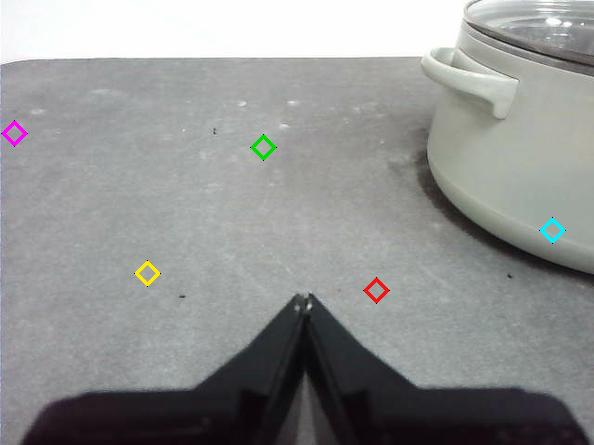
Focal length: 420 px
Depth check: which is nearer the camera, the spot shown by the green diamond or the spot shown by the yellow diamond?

the spot shown by the yellow diamond

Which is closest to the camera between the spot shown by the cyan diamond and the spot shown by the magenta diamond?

the spot shown by the cyan diamond

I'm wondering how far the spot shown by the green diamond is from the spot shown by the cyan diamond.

approx. 27.5 cm

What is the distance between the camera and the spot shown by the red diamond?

approx. 27.9 cm

